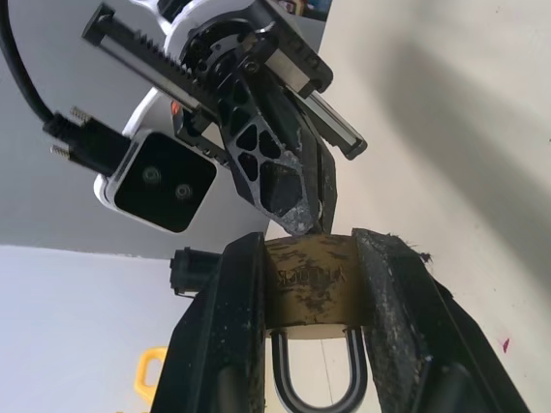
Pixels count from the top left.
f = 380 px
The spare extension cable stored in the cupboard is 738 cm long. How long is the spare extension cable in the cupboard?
738 cm

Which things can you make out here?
A padlock, dark gripper fingers, another robot gripper, a two-lens camera module, a black cable, a pale surface and part of something yellow.

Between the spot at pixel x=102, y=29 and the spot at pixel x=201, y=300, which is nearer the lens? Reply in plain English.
Going with the spot at pixel x=201, y=300.

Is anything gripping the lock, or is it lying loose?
Held between two gripper fingers

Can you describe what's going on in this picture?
Two dark gripper fingers are holding a worn, brass-coloured padlock over a pale surface. Beyond it, a second robot gripper with dark metal parts reaches in, with a small two-lens camera module and a black cable beside it. Part of something yellow shows near the lower left.

